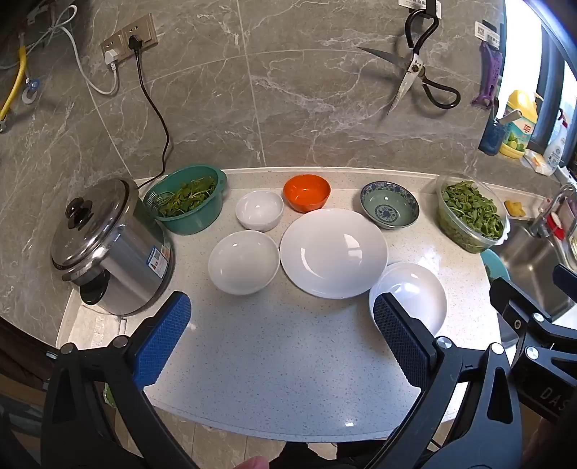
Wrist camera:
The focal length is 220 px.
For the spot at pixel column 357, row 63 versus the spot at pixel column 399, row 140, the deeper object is the spot at pixel column 399, row 140.
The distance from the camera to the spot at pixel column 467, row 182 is 49 centimetres.
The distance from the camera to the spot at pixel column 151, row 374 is 6 centimetres.
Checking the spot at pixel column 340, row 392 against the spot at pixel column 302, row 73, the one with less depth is the spot at pixel column 340, row 392.
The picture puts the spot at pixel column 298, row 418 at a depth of 28 centimetres.
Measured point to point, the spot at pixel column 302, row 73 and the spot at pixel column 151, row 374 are 50 centimetres apart.
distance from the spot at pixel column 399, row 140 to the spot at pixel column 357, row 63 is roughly 22 centimetres
